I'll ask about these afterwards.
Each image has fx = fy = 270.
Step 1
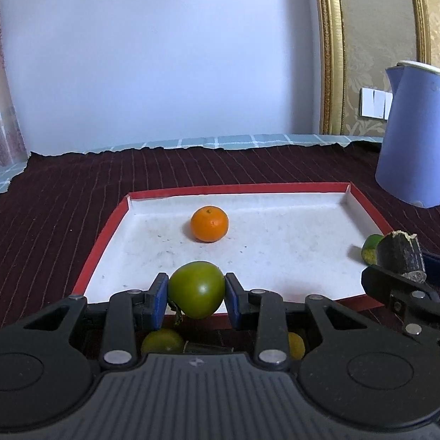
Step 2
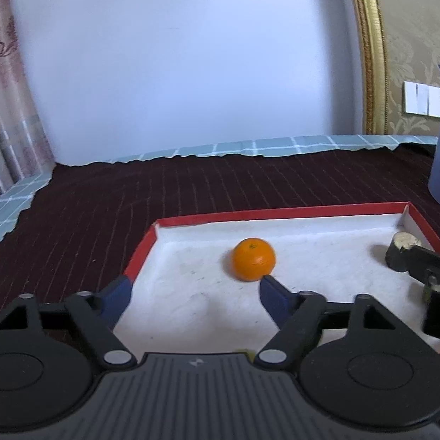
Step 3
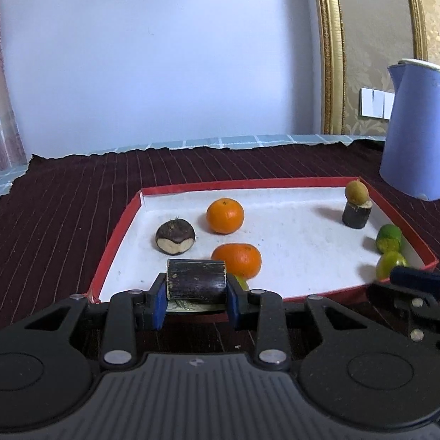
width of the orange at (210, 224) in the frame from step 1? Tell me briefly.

About 1.7in, judging by the image.

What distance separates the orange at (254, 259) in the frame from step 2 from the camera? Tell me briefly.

The orange at (254, 259) in the frame from step 2 sits about 9.2in away.

